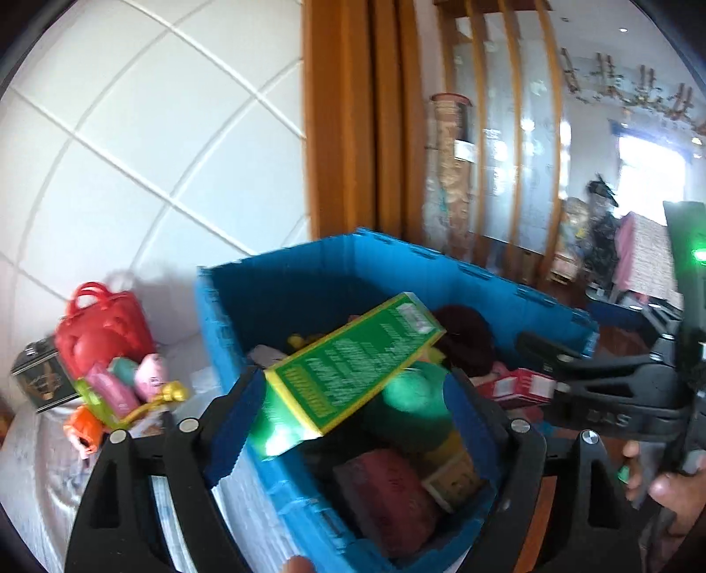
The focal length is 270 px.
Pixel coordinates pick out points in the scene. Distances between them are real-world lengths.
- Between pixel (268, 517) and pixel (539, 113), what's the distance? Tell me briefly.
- Straight-line distance, pixel (268, 517) to pixel (539, 113): 162.6 cm.
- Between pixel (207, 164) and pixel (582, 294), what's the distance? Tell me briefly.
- Straight-line distance, pixel (207, 164) to pixel (582, 294): 357.4 cm.
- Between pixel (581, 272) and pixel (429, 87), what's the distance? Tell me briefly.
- Straight-line distance, pixel (581, 272) to pixel (429, 87): 289.6 cm.
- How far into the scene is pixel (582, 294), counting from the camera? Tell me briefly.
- The range from the camera to pixel (582, 294) is 232.5 cm.
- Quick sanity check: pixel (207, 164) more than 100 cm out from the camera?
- no
